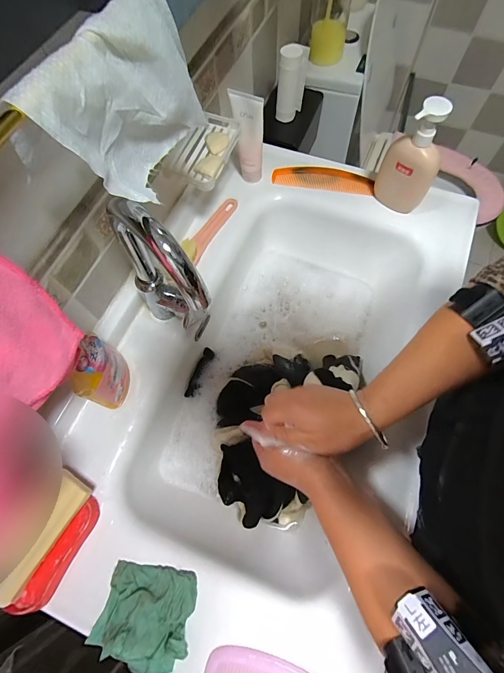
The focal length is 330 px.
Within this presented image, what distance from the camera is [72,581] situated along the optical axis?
0.400 m

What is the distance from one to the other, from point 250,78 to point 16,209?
590 millimetres

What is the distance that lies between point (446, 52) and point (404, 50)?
338mm

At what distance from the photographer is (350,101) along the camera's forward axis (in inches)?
33.78

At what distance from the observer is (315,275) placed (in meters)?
0.666

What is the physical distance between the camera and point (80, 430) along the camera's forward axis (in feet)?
1.569

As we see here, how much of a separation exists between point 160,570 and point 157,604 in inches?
1.21

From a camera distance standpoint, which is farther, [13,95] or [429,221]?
[429,221]

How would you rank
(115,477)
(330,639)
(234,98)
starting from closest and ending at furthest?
(330,639), (115,477), (234,98)

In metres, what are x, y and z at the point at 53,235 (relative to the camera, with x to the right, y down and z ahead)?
(-0.223, -0.114, 0.376)

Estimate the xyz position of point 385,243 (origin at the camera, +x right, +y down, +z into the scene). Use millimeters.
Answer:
(246, -171, 598)

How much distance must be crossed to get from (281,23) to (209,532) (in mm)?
1225

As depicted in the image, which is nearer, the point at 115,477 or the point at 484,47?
the point at 115,477

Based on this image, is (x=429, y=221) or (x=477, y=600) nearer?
(x=477, y=600)

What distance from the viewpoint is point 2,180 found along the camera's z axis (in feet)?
1.087

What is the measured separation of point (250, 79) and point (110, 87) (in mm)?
584

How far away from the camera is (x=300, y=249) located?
0.668 metres

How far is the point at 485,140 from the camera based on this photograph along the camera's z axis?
54.31 inches

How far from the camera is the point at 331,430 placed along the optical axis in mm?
324

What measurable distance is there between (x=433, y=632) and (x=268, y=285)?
539 millimetres

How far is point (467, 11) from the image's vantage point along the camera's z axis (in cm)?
107.6

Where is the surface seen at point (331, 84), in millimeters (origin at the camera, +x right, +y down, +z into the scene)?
(203, -635, 824)

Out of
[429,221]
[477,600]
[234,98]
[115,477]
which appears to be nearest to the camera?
[477,600]
